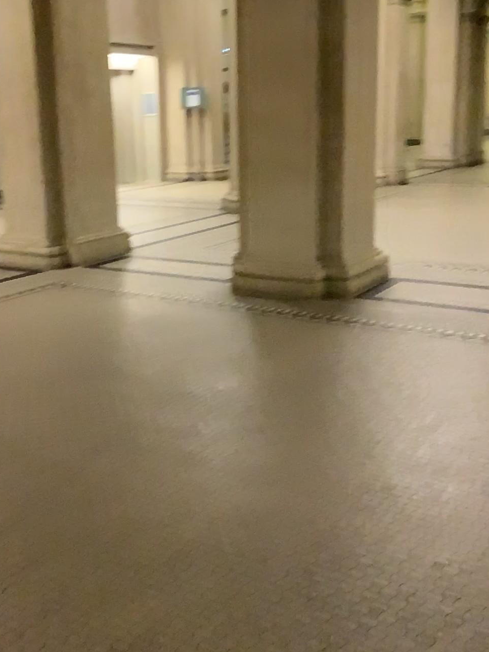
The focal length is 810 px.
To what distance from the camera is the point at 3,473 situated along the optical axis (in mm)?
3145

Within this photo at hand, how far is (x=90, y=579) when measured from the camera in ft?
8.04

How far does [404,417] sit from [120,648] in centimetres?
192

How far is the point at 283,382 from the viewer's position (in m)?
4.16

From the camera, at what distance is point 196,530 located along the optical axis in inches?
108

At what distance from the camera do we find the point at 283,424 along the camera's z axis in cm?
363

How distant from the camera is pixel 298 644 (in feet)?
7.11

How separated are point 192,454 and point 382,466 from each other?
755 millimetres

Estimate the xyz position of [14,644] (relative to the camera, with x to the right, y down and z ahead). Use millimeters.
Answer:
(-608, 838, 2169)

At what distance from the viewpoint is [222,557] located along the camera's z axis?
8.45 feet

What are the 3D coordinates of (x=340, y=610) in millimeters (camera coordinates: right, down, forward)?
(264, 784, 2308)

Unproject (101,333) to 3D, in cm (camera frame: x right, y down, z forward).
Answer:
(-88, 5, 494)

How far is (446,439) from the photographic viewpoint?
345 centimetres

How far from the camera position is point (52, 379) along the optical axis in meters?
4.20
